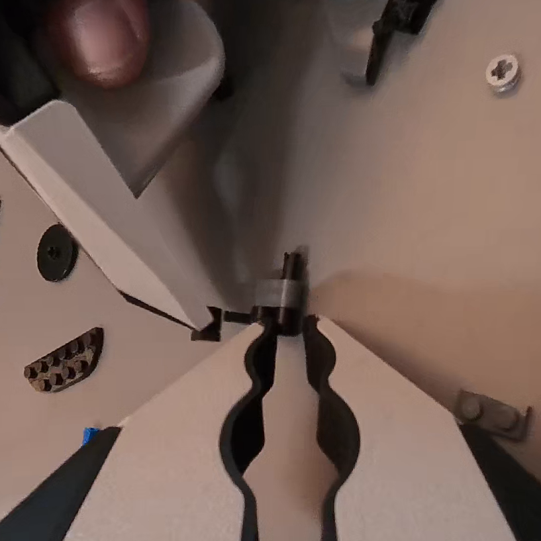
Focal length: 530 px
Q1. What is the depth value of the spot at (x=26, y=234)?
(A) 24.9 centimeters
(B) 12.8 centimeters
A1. A

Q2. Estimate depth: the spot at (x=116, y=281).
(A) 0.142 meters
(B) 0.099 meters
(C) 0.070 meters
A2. A

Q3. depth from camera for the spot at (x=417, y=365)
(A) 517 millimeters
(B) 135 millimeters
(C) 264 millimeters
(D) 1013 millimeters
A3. B

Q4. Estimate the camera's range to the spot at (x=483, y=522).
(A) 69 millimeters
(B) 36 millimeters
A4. A

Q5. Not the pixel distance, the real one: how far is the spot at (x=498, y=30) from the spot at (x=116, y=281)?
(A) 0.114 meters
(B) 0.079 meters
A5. A

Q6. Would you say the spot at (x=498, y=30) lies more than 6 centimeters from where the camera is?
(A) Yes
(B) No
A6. A

